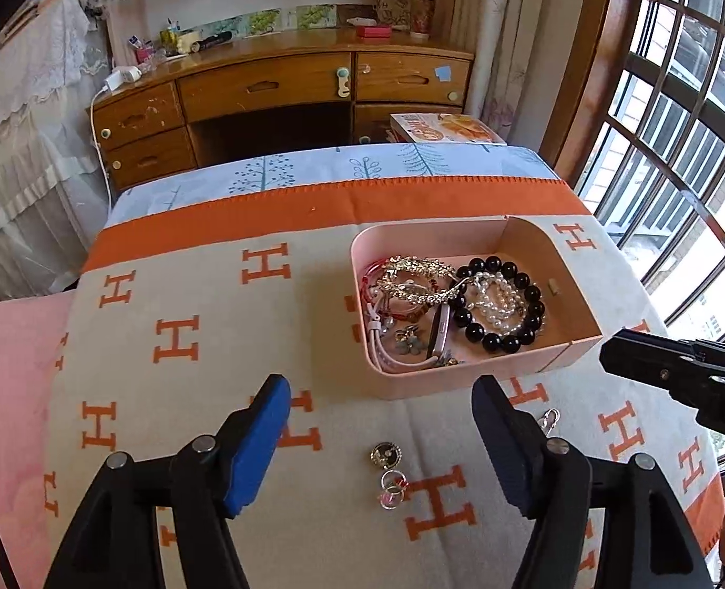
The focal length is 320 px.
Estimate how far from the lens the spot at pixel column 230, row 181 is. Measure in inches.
15 inches
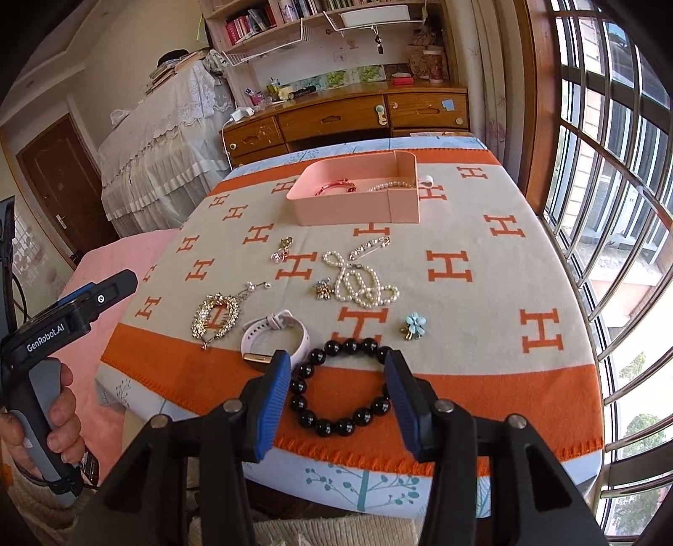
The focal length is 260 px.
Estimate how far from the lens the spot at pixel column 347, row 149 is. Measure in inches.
21 inches
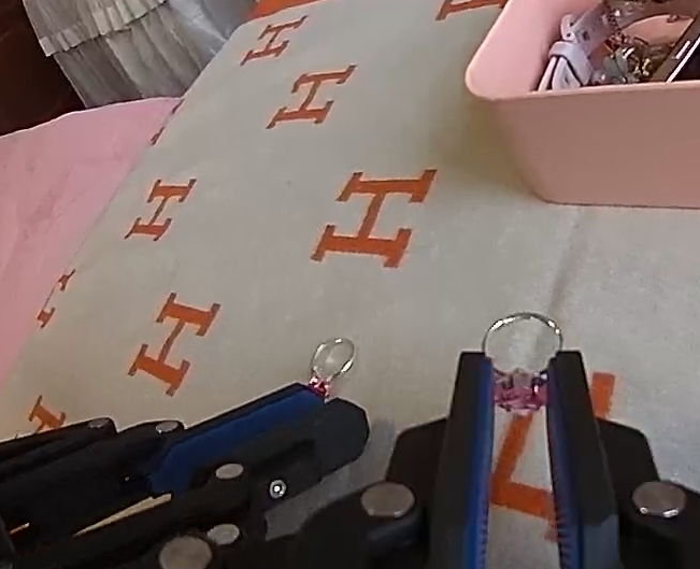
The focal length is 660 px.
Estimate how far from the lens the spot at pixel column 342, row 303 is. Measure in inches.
9 inches
